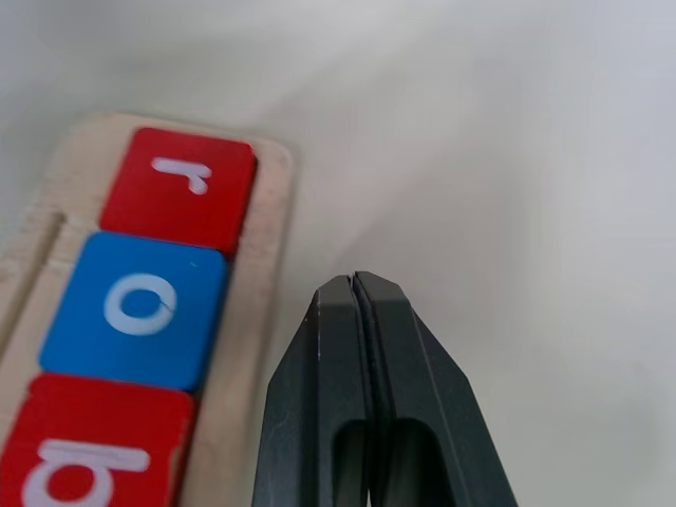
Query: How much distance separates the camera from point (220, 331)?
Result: 9.2cm
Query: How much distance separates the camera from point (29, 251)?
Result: 9.5cm
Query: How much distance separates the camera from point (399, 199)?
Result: 11.7cm
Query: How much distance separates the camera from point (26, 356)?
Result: 8.5cm
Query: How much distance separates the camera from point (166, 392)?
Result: 8.0cm
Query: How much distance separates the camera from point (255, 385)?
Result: 8.9cm
